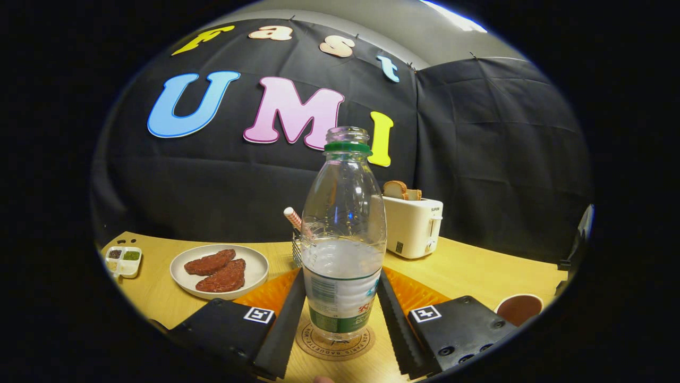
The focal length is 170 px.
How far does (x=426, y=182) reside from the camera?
3.086 feet

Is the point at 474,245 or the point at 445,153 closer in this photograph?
the point at 474,245

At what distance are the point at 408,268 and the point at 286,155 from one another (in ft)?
1.600

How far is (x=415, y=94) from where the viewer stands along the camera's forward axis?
92.0cm

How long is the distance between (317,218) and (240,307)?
79mm

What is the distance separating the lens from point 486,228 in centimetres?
69.2

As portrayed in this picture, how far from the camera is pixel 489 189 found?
0.695m

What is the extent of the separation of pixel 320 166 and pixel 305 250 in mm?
494

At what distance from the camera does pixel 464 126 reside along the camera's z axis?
2.583 ft

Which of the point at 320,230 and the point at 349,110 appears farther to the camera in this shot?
the point at 349,110

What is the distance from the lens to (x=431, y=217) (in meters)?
0.371

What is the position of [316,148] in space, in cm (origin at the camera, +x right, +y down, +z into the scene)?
(-9.7, -19.1, 55.7)

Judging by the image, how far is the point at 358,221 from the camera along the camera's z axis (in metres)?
0.103

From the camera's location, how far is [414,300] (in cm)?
8.3

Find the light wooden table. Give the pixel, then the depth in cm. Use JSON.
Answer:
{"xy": [478, 271], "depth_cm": 27.7}

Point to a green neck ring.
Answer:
(348,148)

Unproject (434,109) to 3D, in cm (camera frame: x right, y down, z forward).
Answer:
(59.7, -68.7, 91.3)

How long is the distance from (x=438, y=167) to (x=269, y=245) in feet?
3.198

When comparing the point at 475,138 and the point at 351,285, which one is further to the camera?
the point at 475,138
